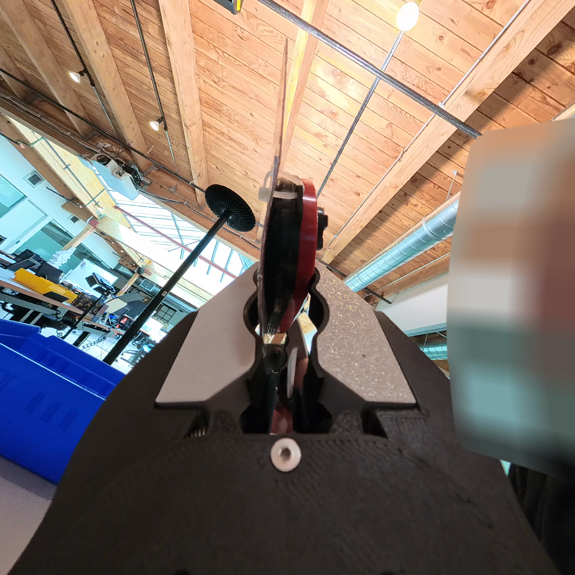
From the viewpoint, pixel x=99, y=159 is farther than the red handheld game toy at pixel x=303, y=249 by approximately 3.6 meters.
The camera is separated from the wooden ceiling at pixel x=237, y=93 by 2.7 meters.
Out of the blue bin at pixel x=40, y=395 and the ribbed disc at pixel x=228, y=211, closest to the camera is the blue bin.
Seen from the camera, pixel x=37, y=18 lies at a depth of 3.0 meters.
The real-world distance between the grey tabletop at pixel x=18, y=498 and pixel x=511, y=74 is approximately 2.8 meters.
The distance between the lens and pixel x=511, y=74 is 1.6 meters.
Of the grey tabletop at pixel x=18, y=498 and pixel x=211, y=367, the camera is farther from the grey tabletop at pixel x=18, y=498.
